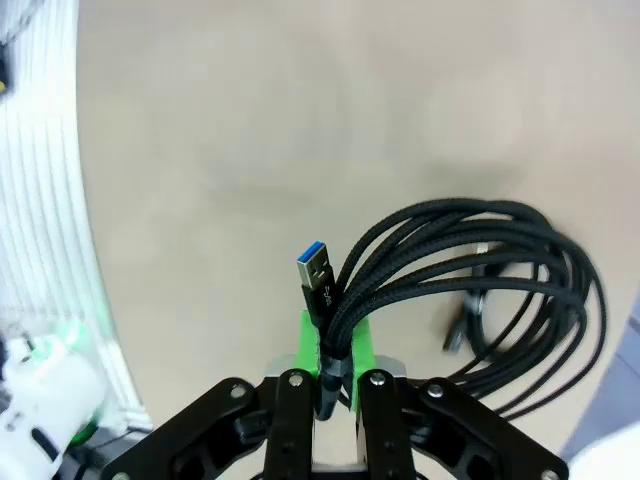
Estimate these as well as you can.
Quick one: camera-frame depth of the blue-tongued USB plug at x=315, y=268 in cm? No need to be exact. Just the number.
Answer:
12
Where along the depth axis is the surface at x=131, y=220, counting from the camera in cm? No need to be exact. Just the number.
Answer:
27
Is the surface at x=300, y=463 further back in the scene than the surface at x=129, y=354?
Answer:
no
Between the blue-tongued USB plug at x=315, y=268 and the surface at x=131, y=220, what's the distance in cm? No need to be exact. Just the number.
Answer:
22
